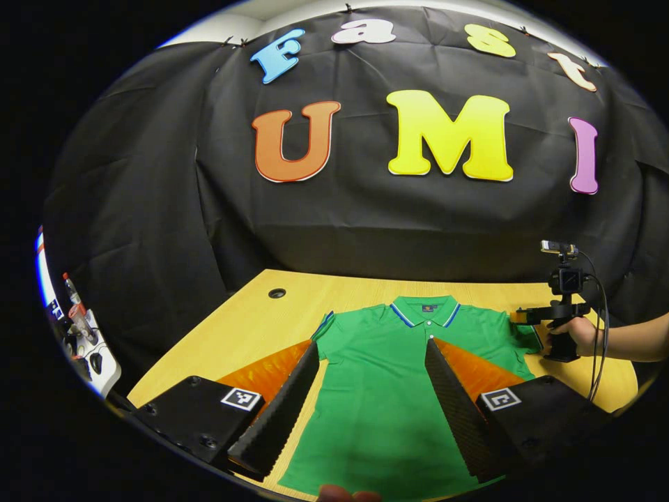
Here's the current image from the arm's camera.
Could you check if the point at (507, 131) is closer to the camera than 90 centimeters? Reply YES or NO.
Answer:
YES
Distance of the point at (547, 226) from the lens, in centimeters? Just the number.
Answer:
41.1
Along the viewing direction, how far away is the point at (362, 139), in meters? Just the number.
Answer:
0.521
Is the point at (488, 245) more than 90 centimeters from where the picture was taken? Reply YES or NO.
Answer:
NO
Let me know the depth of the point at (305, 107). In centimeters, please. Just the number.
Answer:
53.0
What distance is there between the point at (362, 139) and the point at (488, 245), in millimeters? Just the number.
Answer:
476
